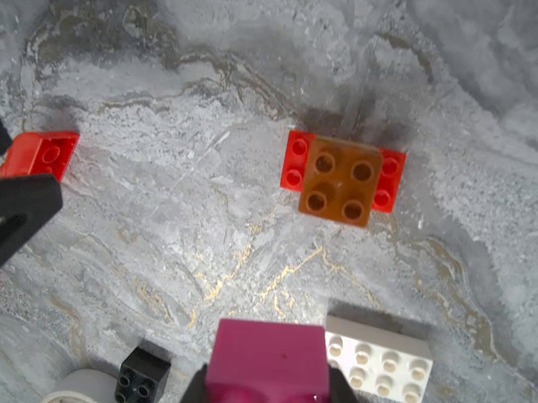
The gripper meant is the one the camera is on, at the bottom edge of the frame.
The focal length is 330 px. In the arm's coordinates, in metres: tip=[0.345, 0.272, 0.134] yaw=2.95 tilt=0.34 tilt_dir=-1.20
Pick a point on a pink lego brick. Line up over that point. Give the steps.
Pink lego brick: at (268, 387)
Where the gripper would land: (273, 389)
Offset right in the picture ≈ 0.000 m
Offset up in the picture ≈ 0.008 m
Picture right, in the arm's axes = (cos(yaw), sin(yaw)) = (cos(2.95), sin(2.95)) = (-0.982, 0.190)
Picture up, in the arm's axes = (-sin(yaw), cos(yaw)) = (-0.190, -0.982)
Move = offset right × picture right + offset up × picture up = 0.000 × (-0.982, 0.190) + 0.008 × (-0.190, -0.982) = (-0.002, -0.008) m
New position = tip + move = (0.345, 0.272) + (-0.002, -0.008) = (0.343, 0.264) m
Length of the move = √((-0.002)² + (-0.008)²) = 0.008 m
Lined up before the move (within 0.02 m)? 0.008 < 0.02, so yes
